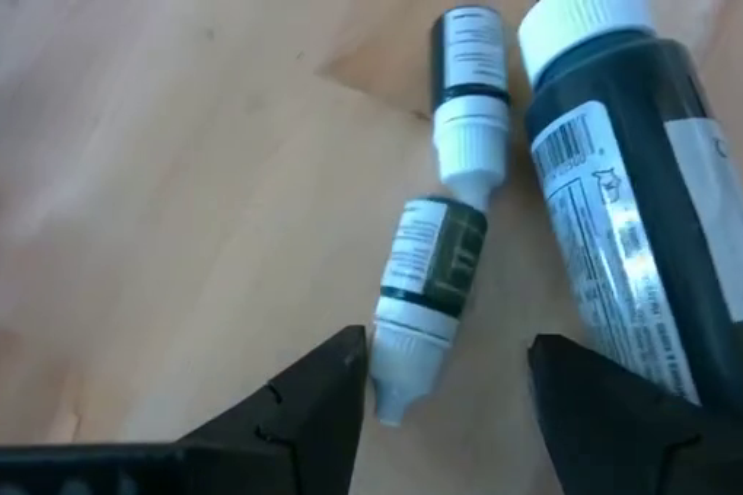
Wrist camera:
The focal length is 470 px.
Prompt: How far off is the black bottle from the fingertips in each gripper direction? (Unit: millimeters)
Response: 33 mm right, 23 mm up, 32 mm back

